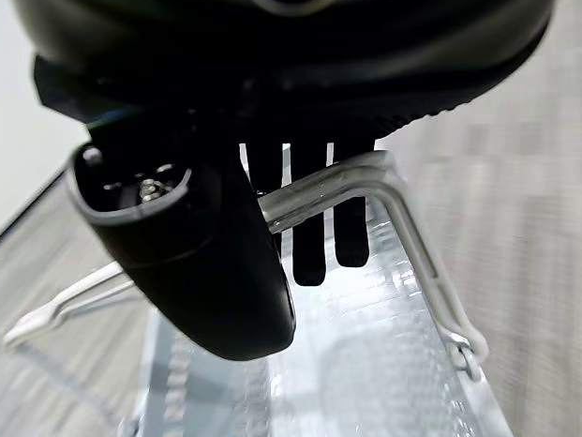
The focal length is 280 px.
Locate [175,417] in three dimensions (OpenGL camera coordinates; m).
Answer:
(-0.108, -0.186, -0.256)

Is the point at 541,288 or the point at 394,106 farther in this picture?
the point at 541,288

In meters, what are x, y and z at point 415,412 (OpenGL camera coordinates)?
(0.109, -0.170, -0.245)

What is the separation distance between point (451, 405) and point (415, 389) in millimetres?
31

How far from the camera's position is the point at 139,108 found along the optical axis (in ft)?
0.18

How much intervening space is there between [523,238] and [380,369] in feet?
1.73

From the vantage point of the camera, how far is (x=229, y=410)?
282mm

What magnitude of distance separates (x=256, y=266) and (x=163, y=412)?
0.27 meters

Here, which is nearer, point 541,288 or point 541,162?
point 541,288

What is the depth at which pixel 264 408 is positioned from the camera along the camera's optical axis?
28.7 cm

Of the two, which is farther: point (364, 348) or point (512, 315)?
point (512, 315)

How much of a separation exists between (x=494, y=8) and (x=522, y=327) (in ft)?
2.14

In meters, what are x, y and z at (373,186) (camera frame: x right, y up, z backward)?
(0.025, 0.010, -0.086)

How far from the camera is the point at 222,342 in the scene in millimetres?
75

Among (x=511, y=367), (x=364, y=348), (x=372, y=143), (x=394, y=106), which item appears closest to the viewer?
(x=394, y=106)

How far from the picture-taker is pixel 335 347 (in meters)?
0.32

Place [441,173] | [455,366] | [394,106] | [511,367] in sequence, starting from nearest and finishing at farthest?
[394,106], [455,366], [511,367], [441,173]

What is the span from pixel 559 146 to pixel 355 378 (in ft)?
2.59

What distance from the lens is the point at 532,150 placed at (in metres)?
0.72

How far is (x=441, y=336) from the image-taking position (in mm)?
133

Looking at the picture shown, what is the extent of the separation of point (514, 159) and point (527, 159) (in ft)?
0.09

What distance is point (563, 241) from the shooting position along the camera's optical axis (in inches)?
22.40

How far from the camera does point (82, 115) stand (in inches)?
2.21
